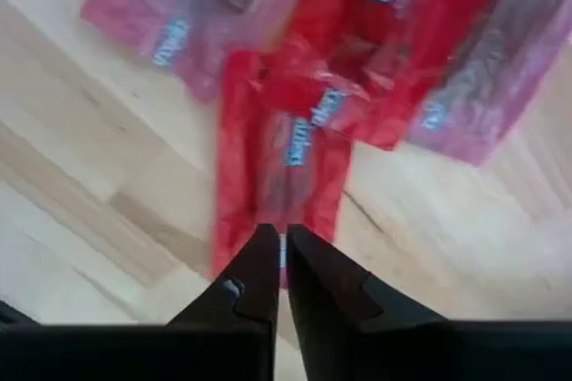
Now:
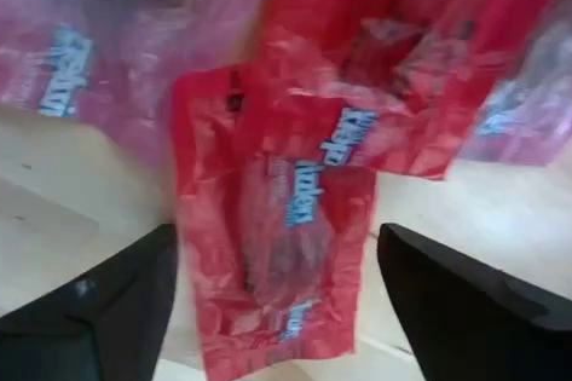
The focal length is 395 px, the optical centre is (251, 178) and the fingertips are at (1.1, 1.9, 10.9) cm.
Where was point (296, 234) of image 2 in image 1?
[289, 173]
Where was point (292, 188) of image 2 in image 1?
[290, 137]
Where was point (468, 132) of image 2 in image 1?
[412, 121]
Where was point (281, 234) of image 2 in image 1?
[279, 170]
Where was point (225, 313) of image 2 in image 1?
[234, 227]
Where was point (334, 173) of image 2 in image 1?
[318, 132]
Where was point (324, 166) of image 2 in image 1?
[313, 126]
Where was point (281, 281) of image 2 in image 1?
[275, 208]
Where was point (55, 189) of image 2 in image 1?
[147, 114]
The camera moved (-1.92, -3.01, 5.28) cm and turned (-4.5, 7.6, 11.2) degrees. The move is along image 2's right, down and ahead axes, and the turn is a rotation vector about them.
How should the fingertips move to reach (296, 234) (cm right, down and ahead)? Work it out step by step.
Same point in image 1: (289, 173)
Lens distortion: small
With the camera's turn undone = (289, 173) rotated by (4.5, -7.6, -11.2) degrees = (232, 140)
Shift in y = 140 - 234 = -94 px
Pixels from centre = 140 - 178 = -38 px
Depth = (focal length × move down - pixels from centre × move ahead) / shift = (395 × (-3.01) - (-38) × 5.28) / (-94) = (-1188.95 - (-200.64)) / (-94) = -988.31 / (-94) = 10.5 cm
Right of the camera = (x - centre x) × depth / focal length = (296 - 251) × 10.5 / 395 = 1.2 cm
Down from the camera = (y - centre y) × depth / focal length = (234 - 178) × 10.5 / 395 = 1.5 cm
Offset = (right, down, depth) - fingertips = (1.2, 1.5, 10.5) - (1.1, 1.9, 10.9) = (0.1, -0.4, -0.4) cm
Between the fingers? yes
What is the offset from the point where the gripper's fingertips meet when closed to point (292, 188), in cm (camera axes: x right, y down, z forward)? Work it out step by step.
Same point in image 1: (290, 137)
Lens distortion: small
With the camera's turn undone = (290, 137) rotated by (4.5, -7.6, -11.2) degrees = (226, 104)
Shift in y = 104 - 188 = -84 px
Pixels from centre = 104 - 178 = -74 px
Depth = (focal length × move down - pixels from centre × move ahead) / shift = (395 × (-3.01) - (-74) × 5.28) / (-84) = (-1188.95 - (-390.72)) / (-84) = -798.23 / (-84) = 9.5 cm
Right of the camera = (x - centre x) × depth / focal length = (292 - 251) × 9.5 / 395 = 1.0 cm
Down from the camera = (y - centre y) × depth / focal length = (188 - 178) × 9.5 / 395 = 0.2 cm
Offset = (right, down, depth) - fingertips = (1.0, 0.2, 9.5) - (1.1, 1.9, 10.9) = (-0.1, -1.7, -1.4) cm
Between the fingers? no
